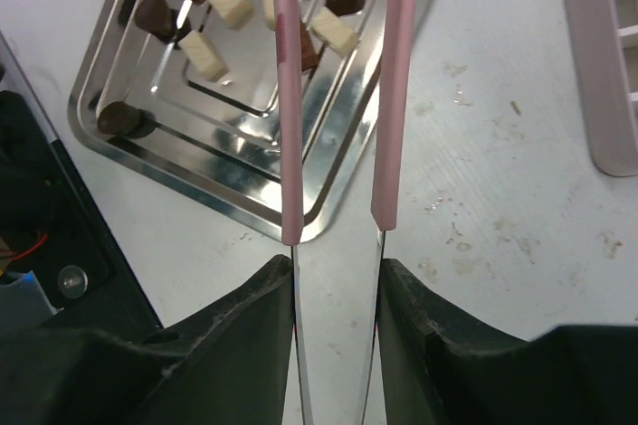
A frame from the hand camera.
Please compute the straight-line distance between the silver tray at (208, 153) and the chocolate at (120, 118).
7.9 cm
What's the chocolate at (120, 118)'s width?
The chocolate at (120, 118): about 3.1 cm.
